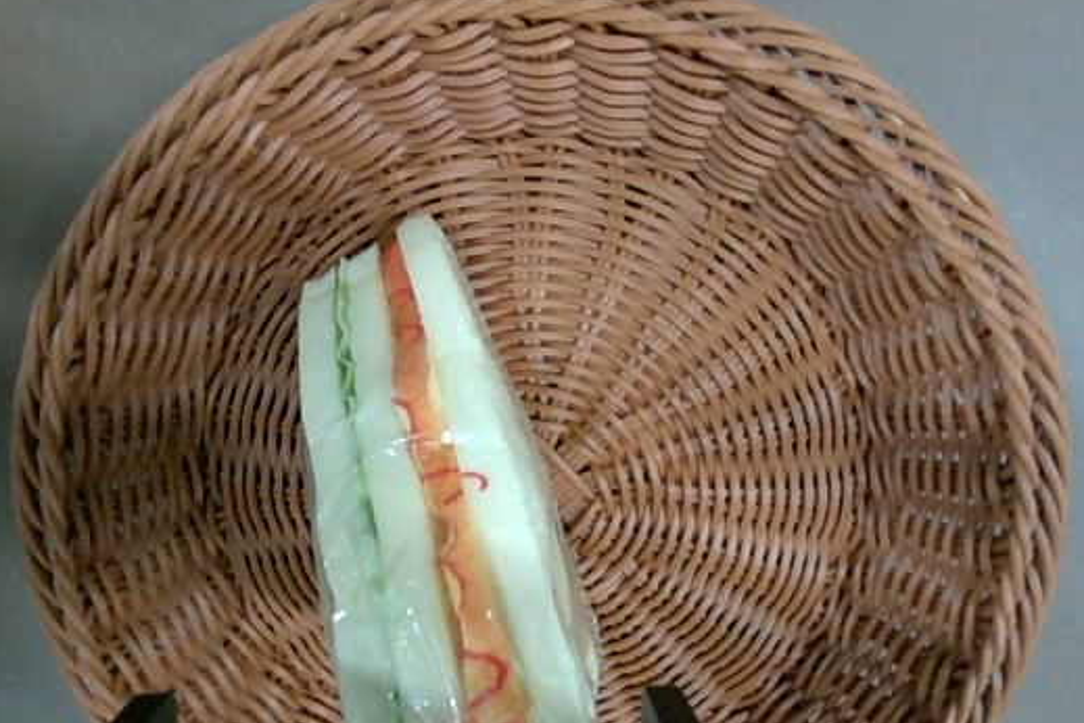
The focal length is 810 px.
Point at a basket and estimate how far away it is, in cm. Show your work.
Position in the image: (840, 281)
Opposite edges: (30, 570), (1036, 291)
Size in the image = √((1036 - 30)² + (570 - 291)²) = 1044 px
True size ≈ 28.8 cm
Depth = focal length × true size / size in the image = 810 × 28.8 / 1044 = 22.3 cm
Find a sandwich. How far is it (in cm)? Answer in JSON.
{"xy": [439, 554], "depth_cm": 18.0}
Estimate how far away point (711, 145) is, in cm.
22.7
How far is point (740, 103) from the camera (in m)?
0.21
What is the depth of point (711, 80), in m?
0.20
